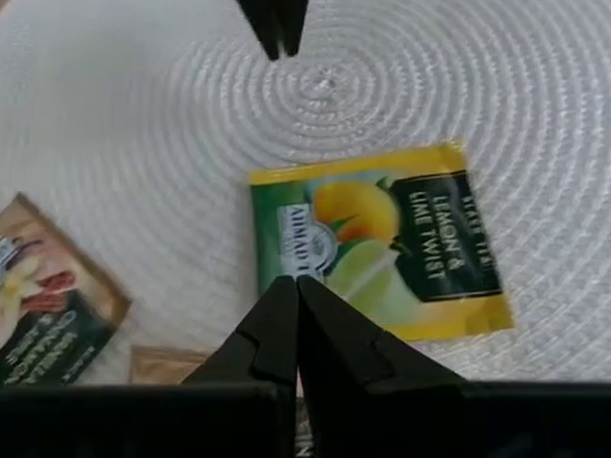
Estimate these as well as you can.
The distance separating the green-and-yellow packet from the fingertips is four centimetres.
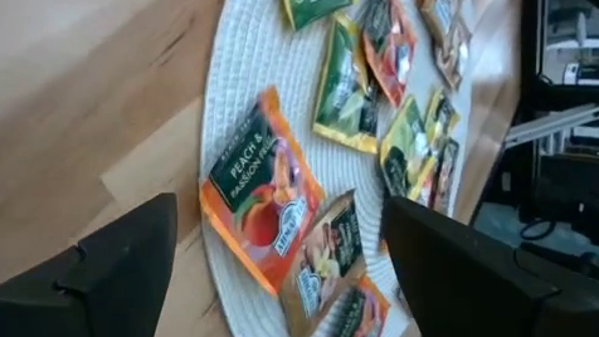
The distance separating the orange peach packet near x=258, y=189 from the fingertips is seven centimetres.
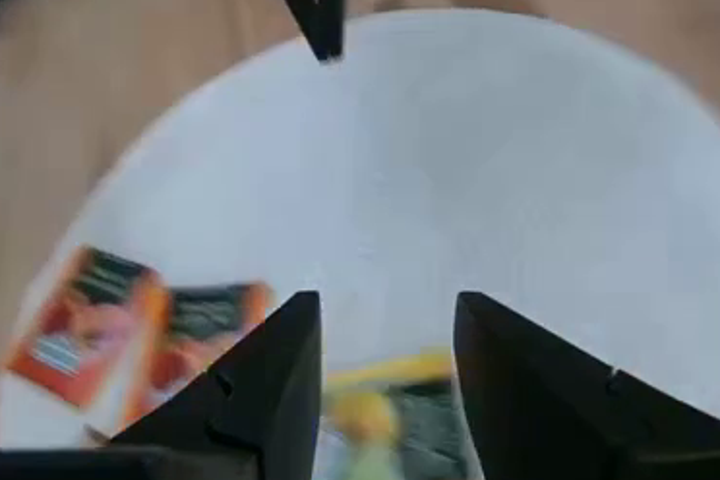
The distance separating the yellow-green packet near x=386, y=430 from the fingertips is fifteen centimetres.
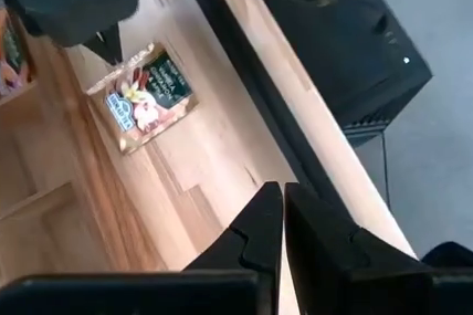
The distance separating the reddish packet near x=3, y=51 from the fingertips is twenty-eight centimetres.
